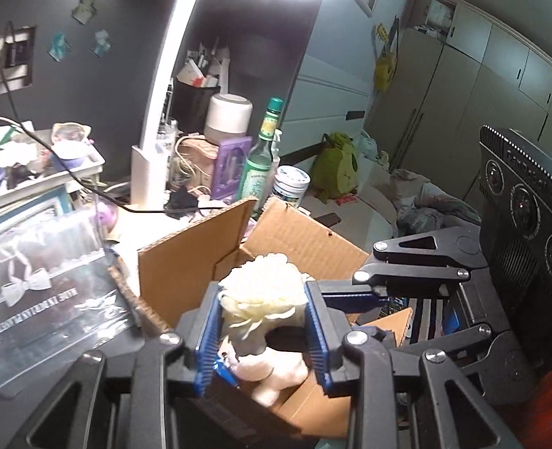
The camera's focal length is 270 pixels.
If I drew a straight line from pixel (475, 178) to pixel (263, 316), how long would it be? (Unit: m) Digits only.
2.77
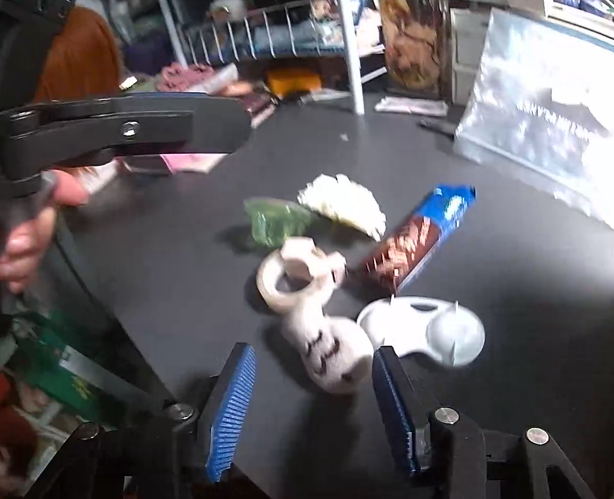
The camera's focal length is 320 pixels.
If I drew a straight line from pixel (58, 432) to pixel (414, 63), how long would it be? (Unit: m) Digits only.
1.14
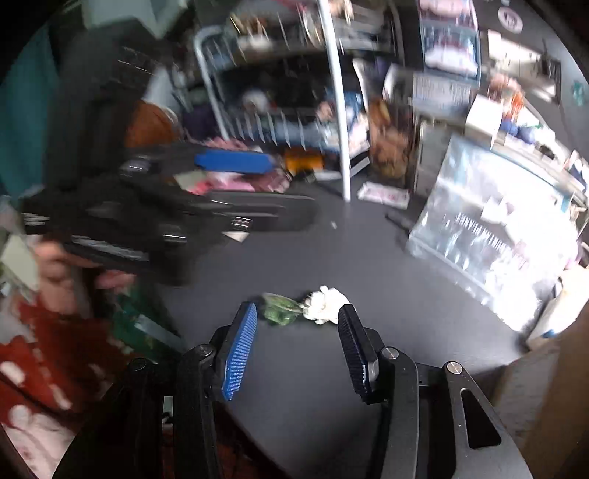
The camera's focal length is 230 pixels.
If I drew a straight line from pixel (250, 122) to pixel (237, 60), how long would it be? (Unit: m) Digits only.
0.14
